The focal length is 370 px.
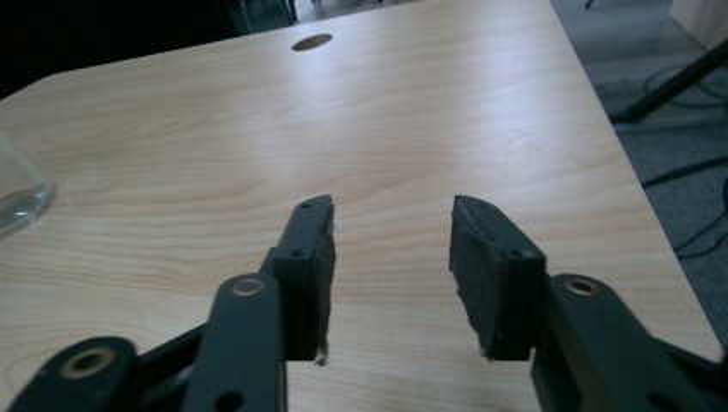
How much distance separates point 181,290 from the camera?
183 millimetres

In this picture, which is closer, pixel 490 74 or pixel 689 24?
pixel 490 74

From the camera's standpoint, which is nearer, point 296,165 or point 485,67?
point 296,165

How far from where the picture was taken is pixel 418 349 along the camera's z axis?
135 millimetres

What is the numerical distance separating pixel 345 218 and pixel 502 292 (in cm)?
12.7

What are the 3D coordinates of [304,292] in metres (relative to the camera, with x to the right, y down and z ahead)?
(-0.012, 0.017, 0.075)

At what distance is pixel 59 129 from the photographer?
425 millimetres

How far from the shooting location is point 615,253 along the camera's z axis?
14.5 cm

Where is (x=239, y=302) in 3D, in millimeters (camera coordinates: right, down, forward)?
(-22, 17, 66)

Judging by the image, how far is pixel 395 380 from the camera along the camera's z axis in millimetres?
128

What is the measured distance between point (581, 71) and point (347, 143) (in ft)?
0.543

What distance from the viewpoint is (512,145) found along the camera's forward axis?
0.684 feet

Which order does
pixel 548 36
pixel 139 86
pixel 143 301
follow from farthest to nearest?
1. pixel 139 86
2. pixel 548 36
3. pixel 143 301

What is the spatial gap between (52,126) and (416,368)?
20.58 inches

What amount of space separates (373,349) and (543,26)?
307 millimetres

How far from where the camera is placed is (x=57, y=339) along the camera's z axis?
0.179 m

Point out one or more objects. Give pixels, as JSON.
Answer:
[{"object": "glass", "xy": [19, 193]}]

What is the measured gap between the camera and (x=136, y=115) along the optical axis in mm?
396
